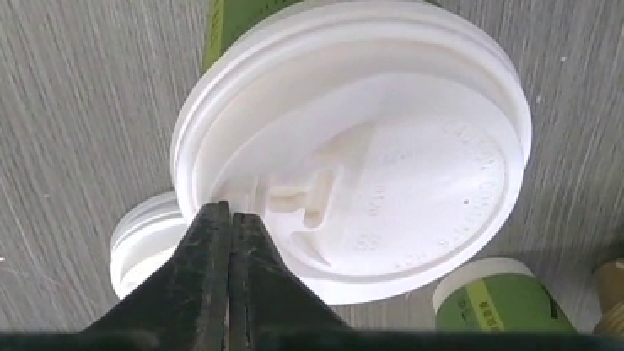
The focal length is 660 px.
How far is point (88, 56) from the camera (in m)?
0.274
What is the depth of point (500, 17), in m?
0.277
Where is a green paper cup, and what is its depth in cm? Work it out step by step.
Location: (493, 296)
Endpoints: (435, 294), (550, 296)
Size in pixels = sqrt((550 - 435)^2 + (296 - 294)^2) = 115 px
Real size: about 6.0 cm
Distance = focal length * real size / size in pixels = 660 * 6.0 / 115 = 34.4 cm
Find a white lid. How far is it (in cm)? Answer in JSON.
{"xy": [365, 120], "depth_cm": 14.0}
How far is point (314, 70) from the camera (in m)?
0.138
